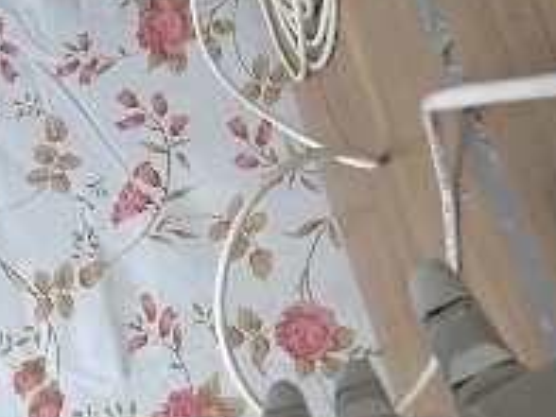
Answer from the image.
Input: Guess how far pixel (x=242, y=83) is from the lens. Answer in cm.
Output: 57.7 cm
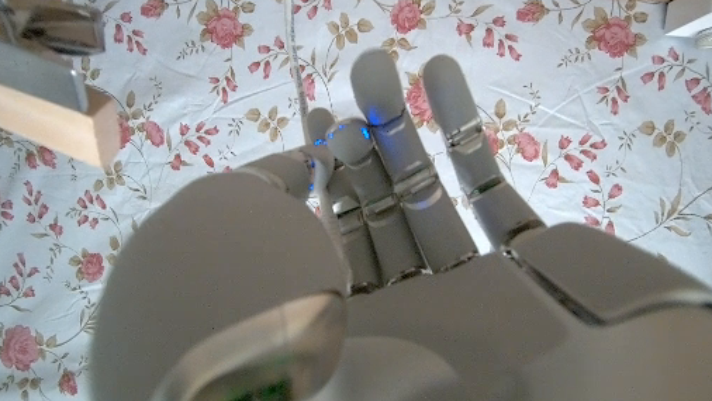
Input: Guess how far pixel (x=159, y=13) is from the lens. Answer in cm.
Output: 52.0 cm
